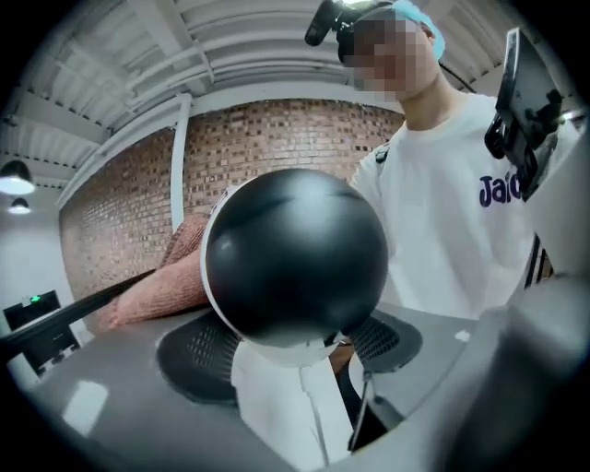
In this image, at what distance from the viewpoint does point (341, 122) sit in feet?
3.407

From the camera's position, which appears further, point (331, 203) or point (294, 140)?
point (294, 140)

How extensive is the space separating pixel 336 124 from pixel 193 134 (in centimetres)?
132.7

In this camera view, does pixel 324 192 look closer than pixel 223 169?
Yes

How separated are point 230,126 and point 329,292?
1.453 m

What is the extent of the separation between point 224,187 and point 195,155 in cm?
44.2

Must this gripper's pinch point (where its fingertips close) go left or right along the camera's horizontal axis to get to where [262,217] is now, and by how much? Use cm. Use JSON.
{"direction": "left", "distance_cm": 2.2}

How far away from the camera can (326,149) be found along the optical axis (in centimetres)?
105.5

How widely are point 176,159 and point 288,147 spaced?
90.5cm

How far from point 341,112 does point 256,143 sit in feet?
2.784

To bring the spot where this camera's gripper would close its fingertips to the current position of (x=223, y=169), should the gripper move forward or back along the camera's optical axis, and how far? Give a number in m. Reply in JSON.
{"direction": "forward", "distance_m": 0.903}

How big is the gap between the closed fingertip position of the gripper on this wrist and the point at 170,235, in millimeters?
1467

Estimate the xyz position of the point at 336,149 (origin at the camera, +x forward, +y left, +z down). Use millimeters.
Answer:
(1060, -360, -718)

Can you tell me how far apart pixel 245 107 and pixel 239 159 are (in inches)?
21.66

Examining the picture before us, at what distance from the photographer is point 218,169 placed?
1.009 meters

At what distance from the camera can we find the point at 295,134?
3.368 ft

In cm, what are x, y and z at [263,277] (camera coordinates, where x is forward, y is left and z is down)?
(5.6, 1.3, 1.9)

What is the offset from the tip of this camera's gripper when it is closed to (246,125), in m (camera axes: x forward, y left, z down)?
(0.880, 0.424, -0.985)

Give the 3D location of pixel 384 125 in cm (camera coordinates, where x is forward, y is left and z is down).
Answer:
(106.8, -92.5, -111.0)

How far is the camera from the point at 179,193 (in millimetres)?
857

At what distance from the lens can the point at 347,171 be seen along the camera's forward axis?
1083mm

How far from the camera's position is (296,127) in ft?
3.349

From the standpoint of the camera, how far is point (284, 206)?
0.057 meters

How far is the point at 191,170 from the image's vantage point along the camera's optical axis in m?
0.989
